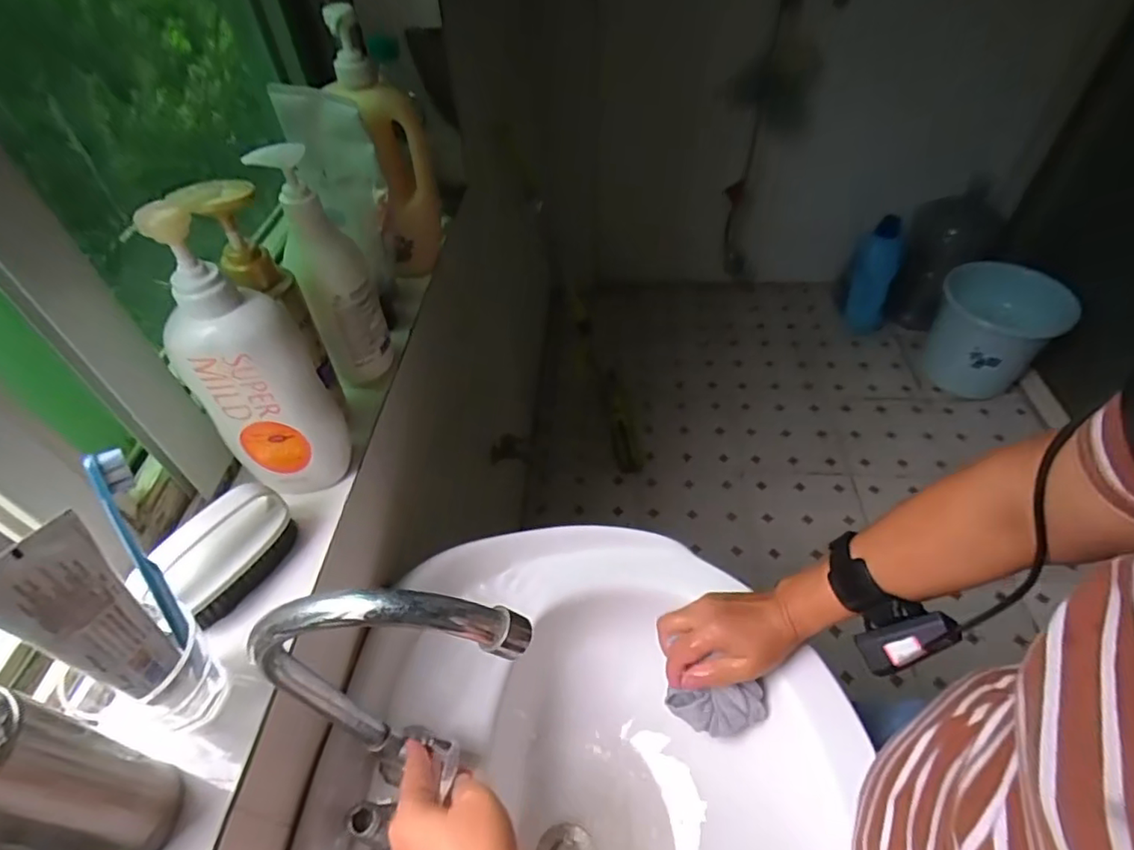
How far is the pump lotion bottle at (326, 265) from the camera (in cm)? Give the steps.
Edge pixels: (269, 145), (379, 380)
Actual size ≈ 23.4 cm
Size in pixels = √((379 − 269)² + (380 − 145)²) = 259 px
Focal length ≈ 580 px
Depth = focal length × actual size / size in pixels = 580 × 23.4 / 259 = 52.4 cm
